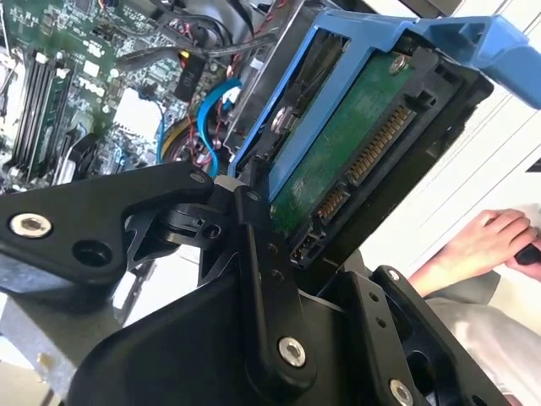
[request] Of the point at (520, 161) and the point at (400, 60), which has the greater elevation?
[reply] the point at (400, 60)
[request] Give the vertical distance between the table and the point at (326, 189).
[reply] about 27.1 cm
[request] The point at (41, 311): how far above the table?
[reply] about 31.9 cm
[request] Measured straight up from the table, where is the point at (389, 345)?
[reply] about 31.4 cm
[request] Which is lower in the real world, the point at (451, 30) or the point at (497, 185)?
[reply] the point at (497, 185)
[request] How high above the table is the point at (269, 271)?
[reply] about 30.2 cm
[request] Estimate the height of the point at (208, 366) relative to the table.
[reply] about 32.6 cm
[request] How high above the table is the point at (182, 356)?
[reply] about 32.5 cm
